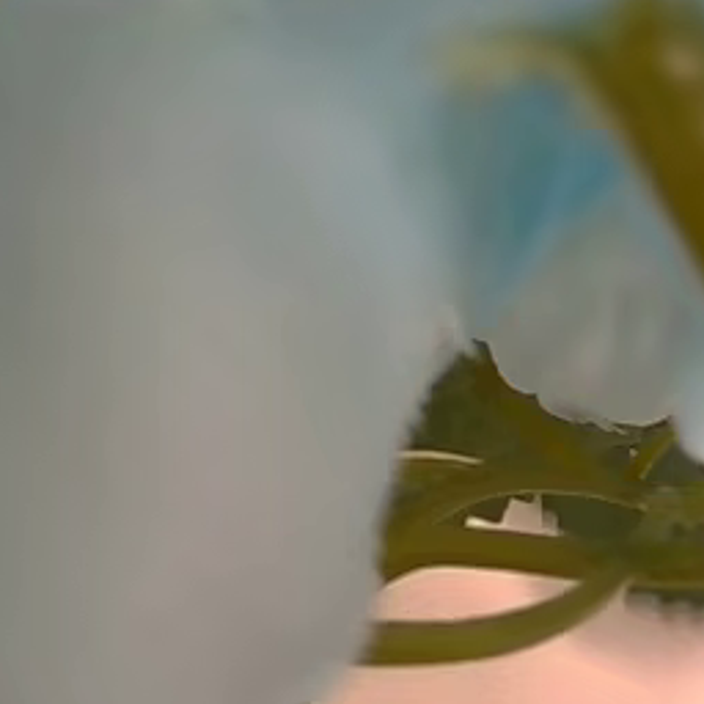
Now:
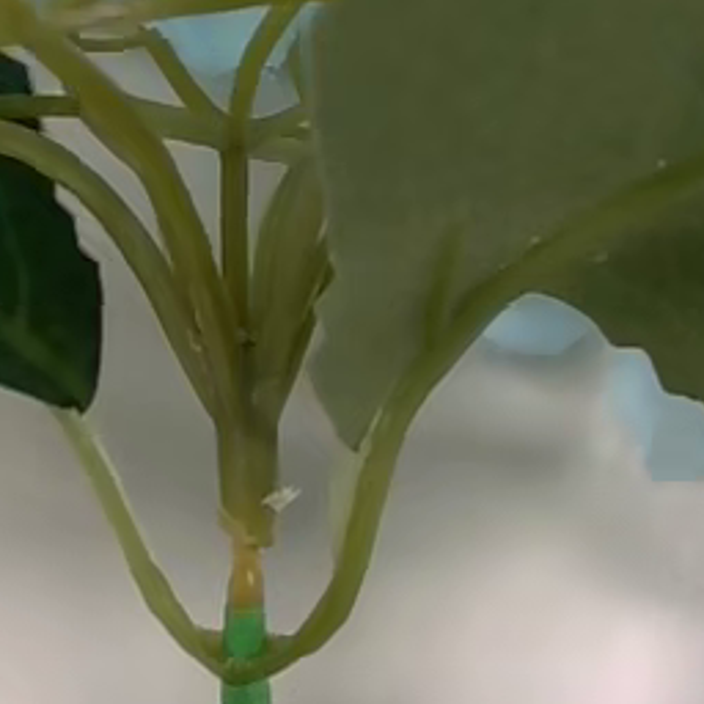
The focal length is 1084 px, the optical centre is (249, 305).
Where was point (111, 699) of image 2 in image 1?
out of view
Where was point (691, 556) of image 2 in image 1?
out of view
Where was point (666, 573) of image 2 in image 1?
out of view
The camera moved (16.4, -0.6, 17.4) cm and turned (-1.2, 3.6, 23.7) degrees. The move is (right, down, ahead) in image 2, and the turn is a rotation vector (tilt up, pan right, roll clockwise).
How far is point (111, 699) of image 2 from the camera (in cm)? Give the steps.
In image 1: out of view, so can't triangulate
Estimated depth ~ 12.4 cm
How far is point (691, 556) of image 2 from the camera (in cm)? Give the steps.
In image 1: out of view, so can't triangulate
Estimated depth ~ 13.0 cm
